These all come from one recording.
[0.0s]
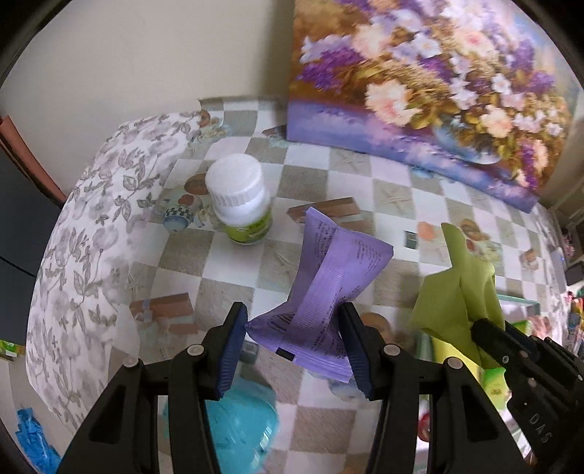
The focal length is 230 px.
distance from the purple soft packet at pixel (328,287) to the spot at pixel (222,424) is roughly 12 cm
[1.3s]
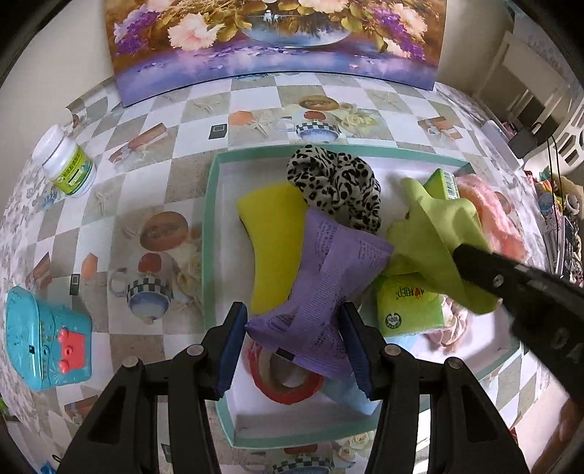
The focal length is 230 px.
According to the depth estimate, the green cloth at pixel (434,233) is 10 cm from the camera.
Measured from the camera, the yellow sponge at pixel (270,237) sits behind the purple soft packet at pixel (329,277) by 4 cm.
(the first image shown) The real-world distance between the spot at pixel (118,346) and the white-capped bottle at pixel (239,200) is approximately 25 cm.
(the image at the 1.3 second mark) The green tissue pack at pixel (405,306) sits 13 cm from the camera.
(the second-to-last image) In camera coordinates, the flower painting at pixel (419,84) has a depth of 21 cm.
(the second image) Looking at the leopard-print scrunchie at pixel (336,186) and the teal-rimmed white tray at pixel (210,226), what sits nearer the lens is the leopard-print scrunchie.
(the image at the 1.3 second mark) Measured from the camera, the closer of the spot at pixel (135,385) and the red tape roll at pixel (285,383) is the spot at pixel (135,385).
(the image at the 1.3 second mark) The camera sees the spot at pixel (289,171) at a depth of 14 cm.
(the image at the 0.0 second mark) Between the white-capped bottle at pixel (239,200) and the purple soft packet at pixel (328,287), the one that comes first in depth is the purple soft packet.
